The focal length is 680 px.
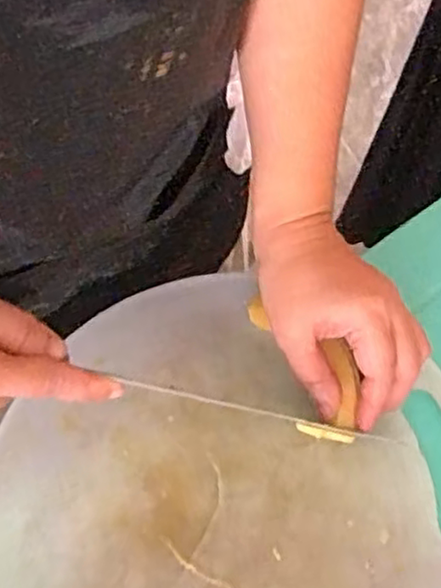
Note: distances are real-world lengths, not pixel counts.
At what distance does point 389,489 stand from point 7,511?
227 mm

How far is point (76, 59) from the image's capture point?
0.699 ft

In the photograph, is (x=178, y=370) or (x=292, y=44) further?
(x=178, y=370)

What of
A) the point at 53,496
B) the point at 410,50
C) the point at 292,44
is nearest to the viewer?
the point at 292,44

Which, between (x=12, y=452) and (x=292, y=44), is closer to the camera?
(x=292, y=44)

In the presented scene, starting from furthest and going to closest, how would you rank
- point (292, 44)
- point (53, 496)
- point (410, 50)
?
1. point (410, 50)
2. point (53, 496)
3. point (292, 44)

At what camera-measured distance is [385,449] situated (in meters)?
0.405

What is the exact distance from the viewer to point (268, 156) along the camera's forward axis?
385 mm

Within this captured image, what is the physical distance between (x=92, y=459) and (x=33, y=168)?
21.5cm

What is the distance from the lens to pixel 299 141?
377mm

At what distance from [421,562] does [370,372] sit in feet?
0.377

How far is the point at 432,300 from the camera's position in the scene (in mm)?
464

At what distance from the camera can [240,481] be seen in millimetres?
402

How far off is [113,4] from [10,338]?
0.575 feet

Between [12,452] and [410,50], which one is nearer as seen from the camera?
[12,452]

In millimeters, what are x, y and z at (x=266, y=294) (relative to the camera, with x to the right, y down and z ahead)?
(27, 0, 390)

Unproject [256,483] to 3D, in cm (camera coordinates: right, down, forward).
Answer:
(2.2, 11.3, 40.2)

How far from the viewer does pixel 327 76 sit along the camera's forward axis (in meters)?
0.371

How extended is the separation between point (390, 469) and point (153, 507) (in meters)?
0.143

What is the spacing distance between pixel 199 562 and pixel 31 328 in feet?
0.547

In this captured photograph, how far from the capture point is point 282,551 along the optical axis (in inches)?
15.28

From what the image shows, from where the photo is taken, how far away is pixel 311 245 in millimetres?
377

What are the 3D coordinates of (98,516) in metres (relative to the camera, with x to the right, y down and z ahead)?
(-0.071, 0.130, 0.397)
